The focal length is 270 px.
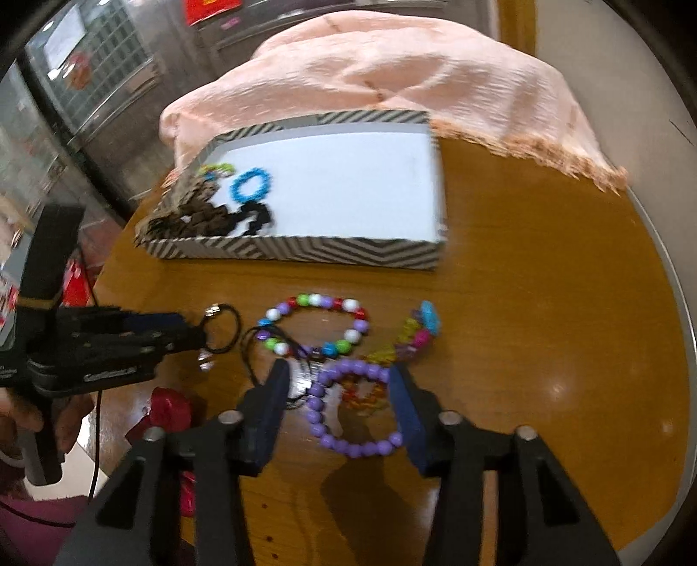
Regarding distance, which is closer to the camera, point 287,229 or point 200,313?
point 200,313

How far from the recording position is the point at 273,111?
1.211 feet

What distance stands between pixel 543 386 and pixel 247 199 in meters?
0.337

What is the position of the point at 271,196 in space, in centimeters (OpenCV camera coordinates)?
(-7.4, -11.5, 28.3)

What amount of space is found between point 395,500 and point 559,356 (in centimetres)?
15.4

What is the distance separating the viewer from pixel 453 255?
0.204 m

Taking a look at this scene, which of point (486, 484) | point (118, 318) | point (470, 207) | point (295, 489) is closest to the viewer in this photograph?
point (486, 484)

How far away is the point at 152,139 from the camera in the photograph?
712 millimetres

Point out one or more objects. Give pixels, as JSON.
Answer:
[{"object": "purple bead bracelet", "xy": [353, 409]}]

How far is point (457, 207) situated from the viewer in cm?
22.7

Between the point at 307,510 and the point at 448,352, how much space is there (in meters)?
0.145

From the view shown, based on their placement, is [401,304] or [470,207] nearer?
[401,304]

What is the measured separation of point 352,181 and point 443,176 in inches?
3.97

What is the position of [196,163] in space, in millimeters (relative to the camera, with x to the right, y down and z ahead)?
(-212, -204, 327)

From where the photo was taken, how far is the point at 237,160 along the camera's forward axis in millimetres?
349

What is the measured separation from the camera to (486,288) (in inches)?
7.23

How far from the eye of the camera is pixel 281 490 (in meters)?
0.143

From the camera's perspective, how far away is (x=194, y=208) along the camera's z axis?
281 mm
